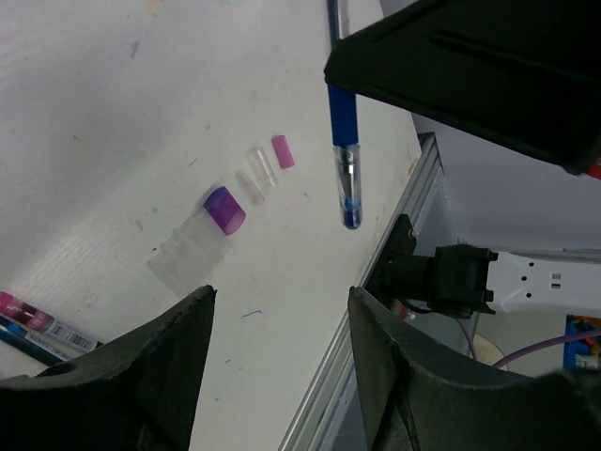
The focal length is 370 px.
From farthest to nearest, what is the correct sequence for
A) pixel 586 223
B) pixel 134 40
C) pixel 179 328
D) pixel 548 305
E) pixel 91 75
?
pixel 586 223
pixel 548 305
pixel 134 40
pixel 91 75
pixel 179 328

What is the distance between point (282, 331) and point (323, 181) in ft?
0.557

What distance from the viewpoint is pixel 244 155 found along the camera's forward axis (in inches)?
12.60

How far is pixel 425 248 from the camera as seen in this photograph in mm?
670

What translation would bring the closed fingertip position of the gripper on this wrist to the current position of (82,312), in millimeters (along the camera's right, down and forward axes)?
(-127, 26, 71)

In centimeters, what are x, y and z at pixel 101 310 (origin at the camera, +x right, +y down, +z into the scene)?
(-12.8, 5.2, 22.8)

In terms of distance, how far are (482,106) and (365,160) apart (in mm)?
387

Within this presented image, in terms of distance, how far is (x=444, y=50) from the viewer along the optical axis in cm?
11.2

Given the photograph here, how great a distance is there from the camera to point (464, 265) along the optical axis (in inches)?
17.74

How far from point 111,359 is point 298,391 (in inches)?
13.93

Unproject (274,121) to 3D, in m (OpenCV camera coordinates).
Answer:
(-0.030, -0.102, 0.349)

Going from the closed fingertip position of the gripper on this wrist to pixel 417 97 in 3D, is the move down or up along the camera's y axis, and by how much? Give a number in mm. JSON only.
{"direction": "up", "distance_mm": 67}

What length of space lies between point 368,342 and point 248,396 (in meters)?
0.269

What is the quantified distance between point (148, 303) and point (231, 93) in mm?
180

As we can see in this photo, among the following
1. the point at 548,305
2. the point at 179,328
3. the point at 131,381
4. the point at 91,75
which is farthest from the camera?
the point at 548,305

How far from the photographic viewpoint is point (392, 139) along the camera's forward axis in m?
0.557

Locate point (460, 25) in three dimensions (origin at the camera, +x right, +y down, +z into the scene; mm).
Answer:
(46, -60, 108)

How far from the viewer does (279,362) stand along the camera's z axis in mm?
368

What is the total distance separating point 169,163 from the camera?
0.859ft

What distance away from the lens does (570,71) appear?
0.101 metres

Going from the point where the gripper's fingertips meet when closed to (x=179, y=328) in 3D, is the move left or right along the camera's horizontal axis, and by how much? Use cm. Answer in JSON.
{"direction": "left", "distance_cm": 2.6}

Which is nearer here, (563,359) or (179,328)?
(179,328)

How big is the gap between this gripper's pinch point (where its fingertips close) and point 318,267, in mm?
270

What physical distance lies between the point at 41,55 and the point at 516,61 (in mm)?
231

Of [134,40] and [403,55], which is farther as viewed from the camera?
[134,40]

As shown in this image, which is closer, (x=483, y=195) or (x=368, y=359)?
(x=368, y=359)

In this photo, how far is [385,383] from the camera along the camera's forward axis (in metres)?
0.087
